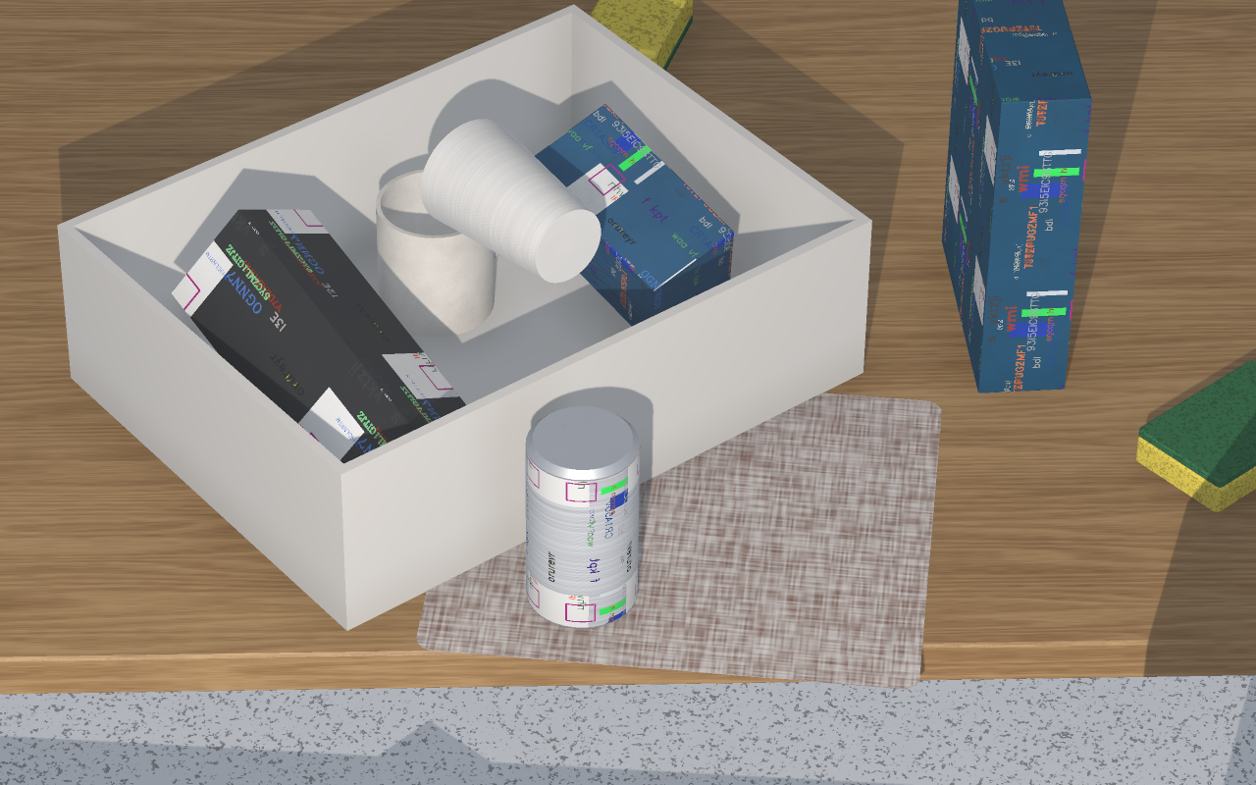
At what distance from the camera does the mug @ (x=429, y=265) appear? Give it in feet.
9 feet.
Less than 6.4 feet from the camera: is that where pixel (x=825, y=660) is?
No.
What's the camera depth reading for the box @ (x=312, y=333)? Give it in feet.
8 feet.
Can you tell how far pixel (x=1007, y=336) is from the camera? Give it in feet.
9 feet.
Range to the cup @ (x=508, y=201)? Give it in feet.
9 feet.
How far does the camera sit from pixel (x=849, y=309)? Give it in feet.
9 feet.
